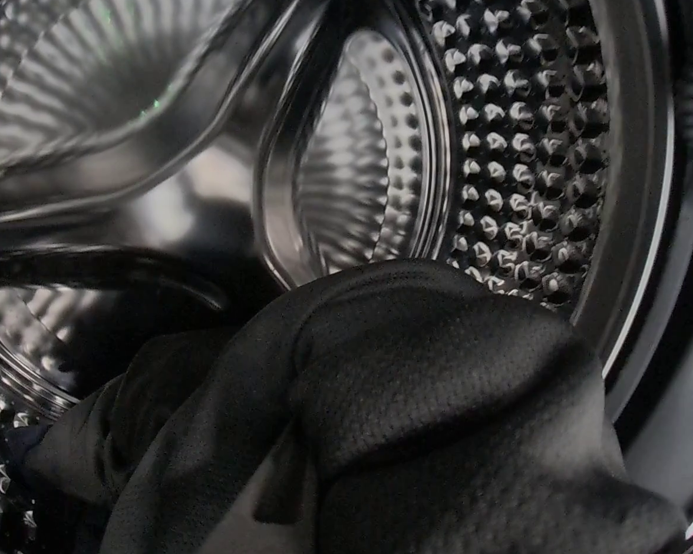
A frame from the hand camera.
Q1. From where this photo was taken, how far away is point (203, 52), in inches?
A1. 6.1 in

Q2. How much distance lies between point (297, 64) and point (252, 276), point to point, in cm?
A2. 16.5 cm

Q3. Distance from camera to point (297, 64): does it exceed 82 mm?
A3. yes

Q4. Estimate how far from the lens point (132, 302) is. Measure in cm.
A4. 19.9 cm

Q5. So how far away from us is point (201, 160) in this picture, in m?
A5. 0.178 m

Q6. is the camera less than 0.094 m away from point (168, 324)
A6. no

